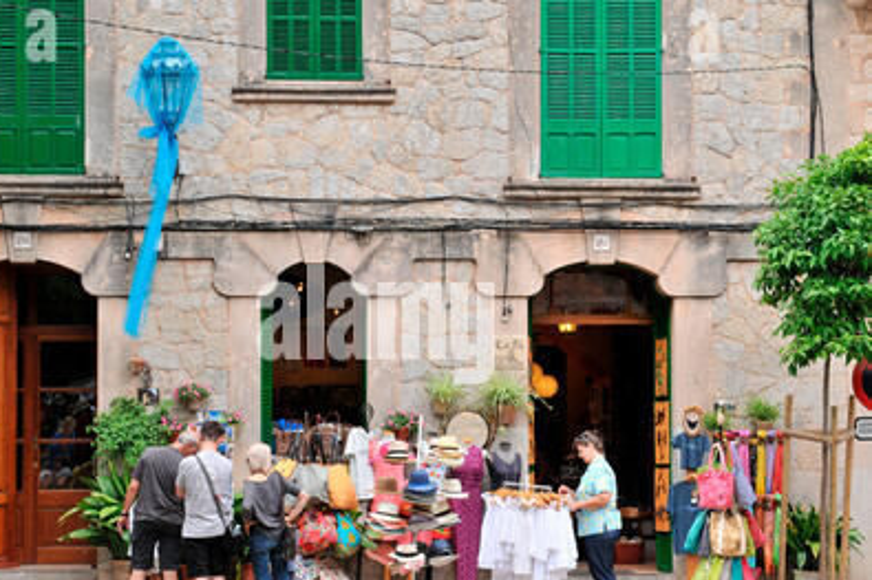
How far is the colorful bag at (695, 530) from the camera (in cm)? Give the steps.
Edge pixels: (697, 511), (697, 555)
True size ~ 38.8 cm
Size in pixels = 555 - 511 = 44 px
Focal length ~ 1480 px
Depth = focal length * true size / size in pixels = 1480 * 38.8 / 44 = 1305.1 cm
